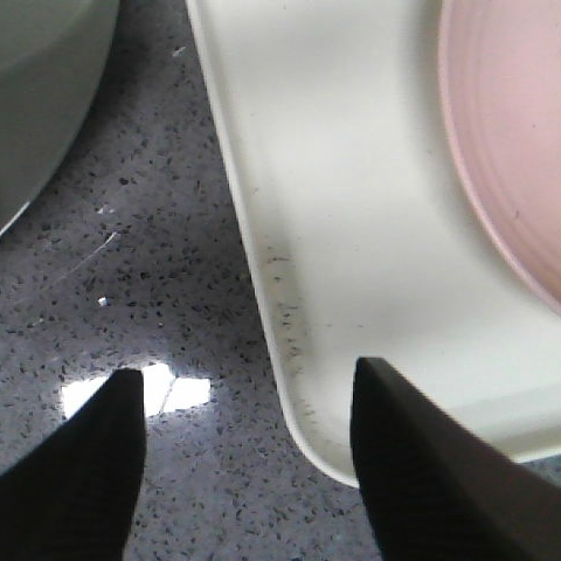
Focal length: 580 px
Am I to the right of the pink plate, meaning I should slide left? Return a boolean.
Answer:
false
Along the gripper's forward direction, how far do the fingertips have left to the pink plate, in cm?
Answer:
9.9 centimeters
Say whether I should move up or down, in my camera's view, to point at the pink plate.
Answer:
up
